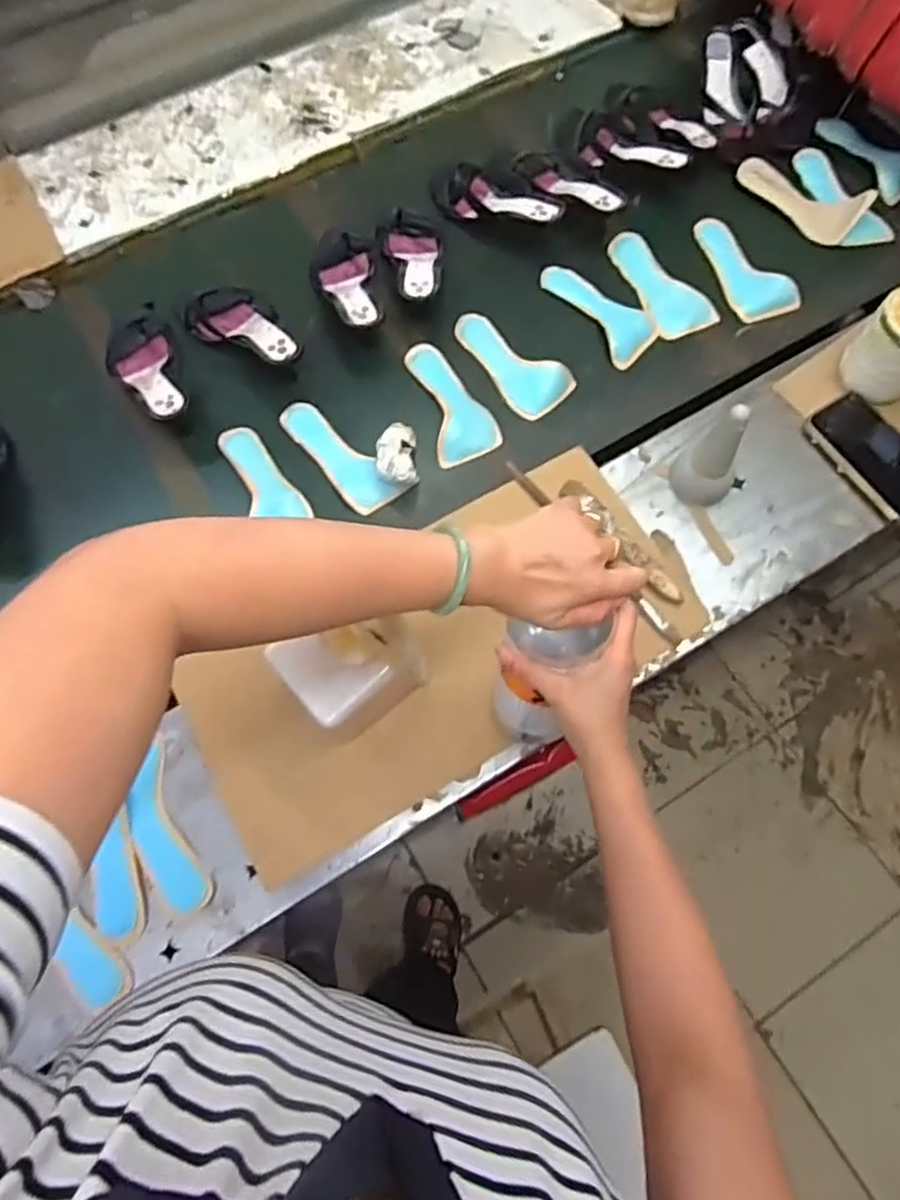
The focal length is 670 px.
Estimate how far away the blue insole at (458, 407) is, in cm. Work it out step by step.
Edge pixels: (423, 343), (464, 464)
Actual span: about 15.8 cm
Span in pixels = sqrt((464 - 423)^2 + (464 - 343)^2) = 128 px
Distance from the camera = focal length * actual span / span in pixels = 670 * 15.8 / 128 = 82.7 cm
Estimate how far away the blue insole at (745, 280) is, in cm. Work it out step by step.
Edge pixels: (694, 225), (796, 310)
Actual span: about 17.8 cm
Span in pixels = sqrt((796 - 694)^2 + (310 - 225)^2) = 133 px
Distance from the camera = focal length * actual span / span in pixels = 670 * 17.8 / 133 = 89.7 cm
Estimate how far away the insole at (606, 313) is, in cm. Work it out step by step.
Edge pixels: (548, 266), (636, 362)
Actual span: about 16.8 cm
Span in pixels = sqrt((636 - 548)^2 + (362 - 266)^2) = 130 px
Distance from the camera = focal length * actual span / span in pixels = 670 * 16.8 / 130 = 86.6 cm
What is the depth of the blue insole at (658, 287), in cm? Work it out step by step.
Edge pixels: (628, 232), (694, 333)
Actual span: about 16.5 cm
Span in pixels = sqrt((694 - 628)^2 + (333 - 232)^2) = 121 px
Distance from the camera = focal length * actual span / span in pixels = 670 * 16.5 / 121 = 91.4 cm
